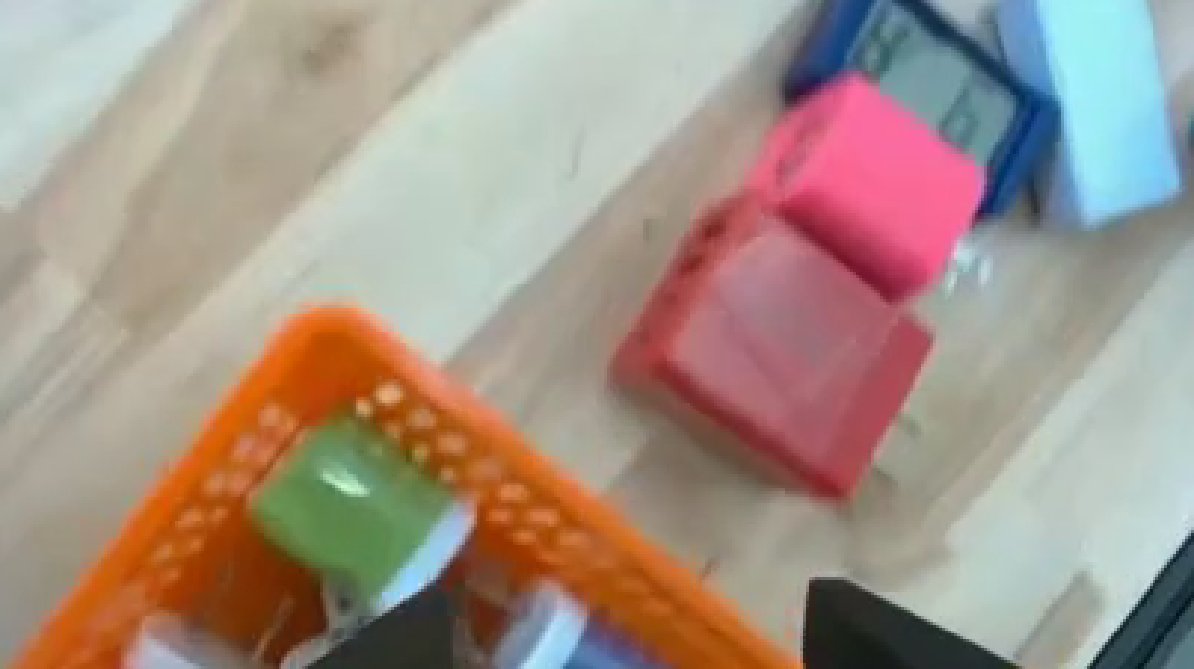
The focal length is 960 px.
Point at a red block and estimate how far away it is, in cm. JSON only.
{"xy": [768, 344], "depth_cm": 19.8}
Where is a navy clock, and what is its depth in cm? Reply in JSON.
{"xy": [881, 37], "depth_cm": 21.6}
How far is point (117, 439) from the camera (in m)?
0.183
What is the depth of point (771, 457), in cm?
20.2
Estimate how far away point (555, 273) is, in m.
0.207
